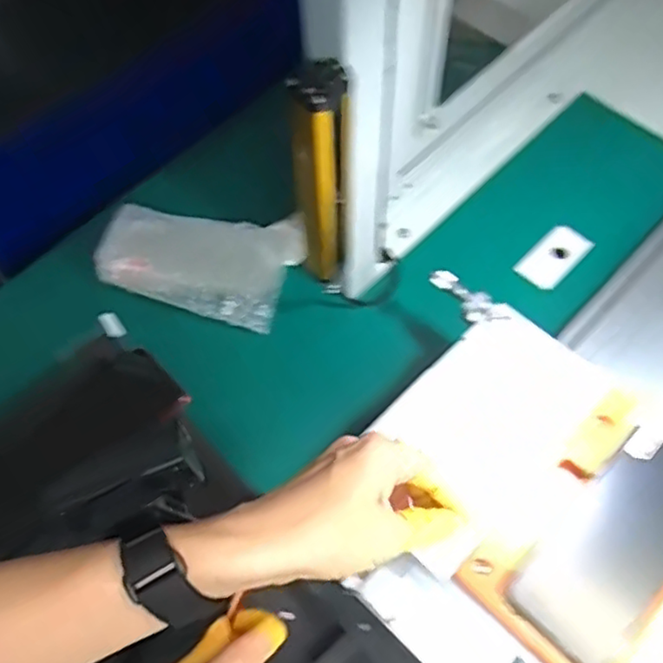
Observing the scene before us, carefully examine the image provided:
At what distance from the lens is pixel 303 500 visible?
0.317 meters

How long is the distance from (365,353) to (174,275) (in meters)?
0.202

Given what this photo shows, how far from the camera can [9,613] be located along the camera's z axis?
285 mm

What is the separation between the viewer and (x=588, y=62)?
2.510ft

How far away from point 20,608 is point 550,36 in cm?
66.3

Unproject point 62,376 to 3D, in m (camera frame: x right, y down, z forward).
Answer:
(-0.256, 0.042, 0.626)

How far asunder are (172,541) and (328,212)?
254 millimetres

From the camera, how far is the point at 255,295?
63.6 centimetres

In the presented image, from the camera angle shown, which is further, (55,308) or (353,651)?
(55,308)

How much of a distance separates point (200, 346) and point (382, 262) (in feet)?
0.665

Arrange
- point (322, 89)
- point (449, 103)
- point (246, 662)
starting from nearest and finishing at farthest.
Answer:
point (322, 89) → point (246, 662) → point (449, 103)

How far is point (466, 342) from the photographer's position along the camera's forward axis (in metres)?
0.530

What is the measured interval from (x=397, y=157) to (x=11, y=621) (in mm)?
488

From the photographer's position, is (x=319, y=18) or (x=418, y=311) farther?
(x=418, y=311)

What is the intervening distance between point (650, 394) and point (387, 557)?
0.308m

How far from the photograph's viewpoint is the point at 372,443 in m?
0.344

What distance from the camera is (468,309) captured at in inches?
21.11

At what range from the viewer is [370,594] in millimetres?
466

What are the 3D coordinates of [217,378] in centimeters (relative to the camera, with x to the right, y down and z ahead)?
(-11.4, 4.7, 65.9)

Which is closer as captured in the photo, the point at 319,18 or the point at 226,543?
the point at 226,543

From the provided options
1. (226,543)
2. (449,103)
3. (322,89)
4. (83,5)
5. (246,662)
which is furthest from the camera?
(83,5)

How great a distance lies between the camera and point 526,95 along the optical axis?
2.464 ft

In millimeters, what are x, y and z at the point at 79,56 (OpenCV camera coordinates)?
(-434, -473, 1135)
